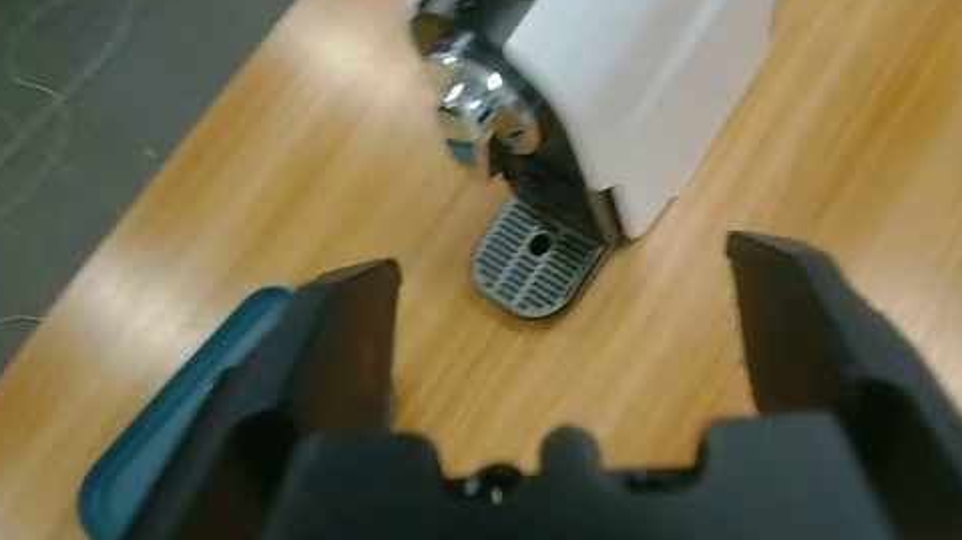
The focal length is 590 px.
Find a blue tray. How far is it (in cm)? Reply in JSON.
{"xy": [119, 482], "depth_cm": 46.4}
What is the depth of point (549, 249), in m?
0.417
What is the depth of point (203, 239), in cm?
51.2
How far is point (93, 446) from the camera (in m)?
0.476
